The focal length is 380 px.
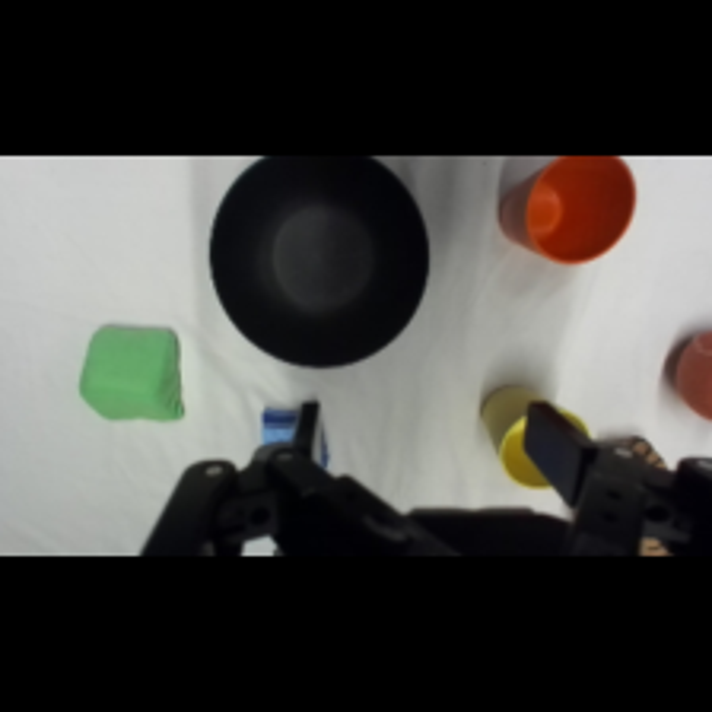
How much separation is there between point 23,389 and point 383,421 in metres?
0.376

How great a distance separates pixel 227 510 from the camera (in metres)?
0.095

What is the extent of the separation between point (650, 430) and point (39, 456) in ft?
2.205

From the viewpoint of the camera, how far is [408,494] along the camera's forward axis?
44.3cm

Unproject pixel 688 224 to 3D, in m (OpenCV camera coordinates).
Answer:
(0.311, -0.129, 0.361)

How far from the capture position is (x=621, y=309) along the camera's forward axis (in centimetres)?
38.3

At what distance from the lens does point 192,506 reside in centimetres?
8.7

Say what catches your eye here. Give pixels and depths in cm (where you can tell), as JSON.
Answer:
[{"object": "orange cup", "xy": [567, 208], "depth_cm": 34.2}, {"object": "yellow cup", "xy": [519, 430]}, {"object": "black bowl", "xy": [319, 259], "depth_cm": 36.3}]

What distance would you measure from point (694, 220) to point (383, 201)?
0.298 m

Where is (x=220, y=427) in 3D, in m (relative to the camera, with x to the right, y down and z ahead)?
(-0.147, 0.072, 0.414)

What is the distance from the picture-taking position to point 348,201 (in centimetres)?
34.4

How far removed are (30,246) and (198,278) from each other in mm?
156

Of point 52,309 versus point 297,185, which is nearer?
point 297,185

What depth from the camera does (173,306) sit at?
1.235 feet

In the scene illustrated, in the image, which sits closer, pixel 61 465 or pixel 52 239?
pixel 52 239

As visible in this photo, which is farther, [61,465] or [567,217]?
[61,465]

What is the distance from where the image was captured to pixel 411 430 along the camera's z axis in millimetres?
419

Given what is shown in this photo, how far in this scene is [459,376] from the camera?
0.401 m
